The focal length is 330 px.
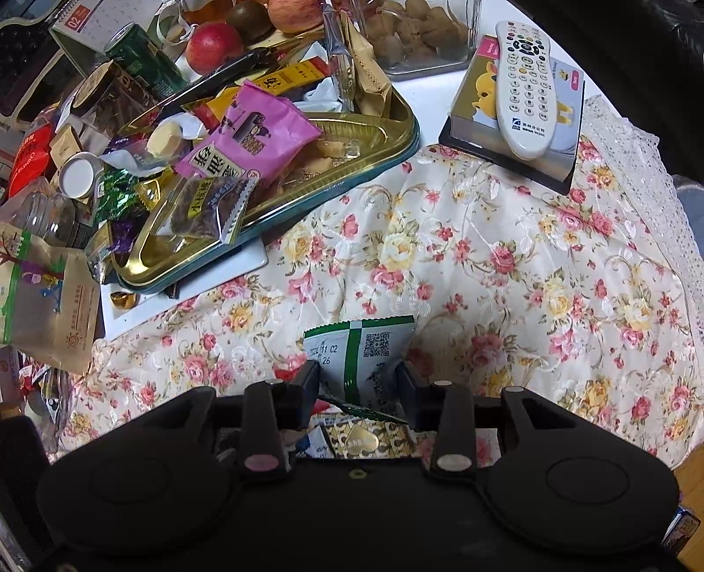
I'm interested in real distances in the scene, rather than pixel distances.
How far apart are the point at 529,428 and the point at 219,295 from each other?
0.899 ft

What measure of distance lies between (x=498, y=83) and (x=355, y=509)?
0.281 metres

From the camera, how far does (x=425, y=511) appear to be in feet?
0.148

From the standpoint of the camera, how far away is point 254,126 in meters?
0.225

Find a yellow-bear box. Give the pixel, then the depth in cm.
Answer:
(480,93), 23.6 cm

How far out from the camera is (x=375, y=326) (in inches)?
5.51

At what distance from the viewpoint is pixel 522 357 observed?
232 millimetres

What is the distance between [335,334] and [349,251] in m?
0.118

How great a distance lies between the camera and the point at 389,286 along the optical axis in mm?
256

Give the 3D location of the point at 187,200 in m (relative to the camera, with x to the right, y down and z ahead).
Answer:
(-0.129, -0.066, 0.214)

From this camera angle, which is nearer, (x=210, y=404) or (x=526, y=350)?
(x=210, y=404)

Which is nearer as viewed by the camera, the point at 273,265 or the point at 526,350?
the point at 526,350

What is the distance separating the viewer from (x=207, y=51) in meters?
0.286

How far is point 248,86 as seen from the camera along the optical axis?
21.5cm

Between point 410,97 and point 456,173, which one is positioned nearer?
point 456,173

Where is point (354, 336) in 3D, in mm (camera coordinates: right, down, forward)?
(-3, 20, 141)

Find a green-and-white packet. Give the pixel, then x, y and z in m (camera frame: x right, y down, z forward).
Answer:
[361,352], at (0.000, 0.027, 0.138)

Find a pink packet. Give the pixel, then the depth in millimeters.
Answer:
(251, 137), 227 millimeters

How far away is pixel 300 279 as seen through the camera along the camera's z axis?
0.270 m

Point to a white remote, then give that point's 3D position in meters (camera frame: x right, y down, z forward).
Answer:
[526, 88], at (0.131, -0.159, 0.200)
